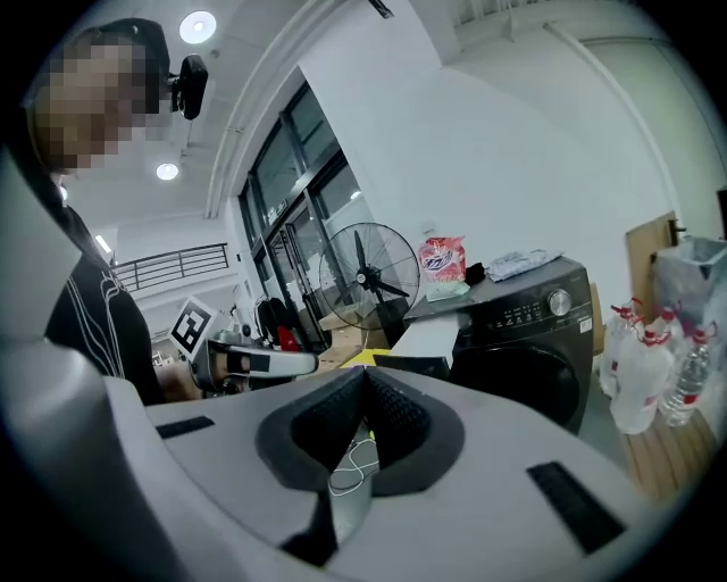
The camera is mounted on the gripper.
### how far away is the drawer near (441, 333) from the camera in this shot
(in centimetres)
49.0 centimetres

